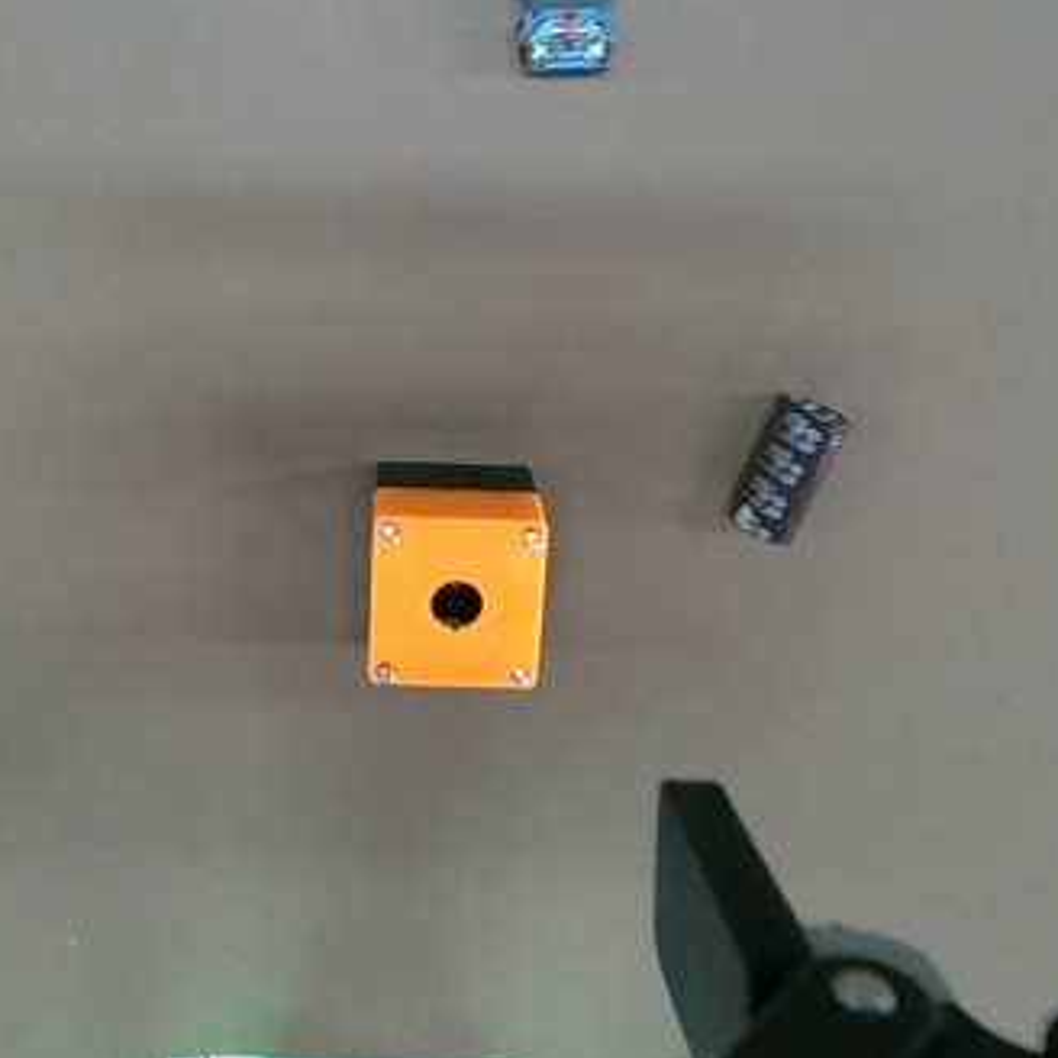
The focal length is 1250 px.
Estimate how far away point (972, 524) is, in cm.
57.6
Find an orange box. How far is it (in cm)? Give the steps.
Pixel: (459, 530)
Edges: (456, 684), (463, 465)
Span in pixels = sqrt((463 - 456)^2 + (684 - 465)^2) = 219 px
Physical span ≈ 9.5 cm
Distance = focal length * physical span / span in pixels = 1250 * 9.5 / 219 = 54.2 cm
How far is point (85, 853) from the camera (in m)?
0.634
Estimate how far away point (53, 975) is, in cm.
65.7
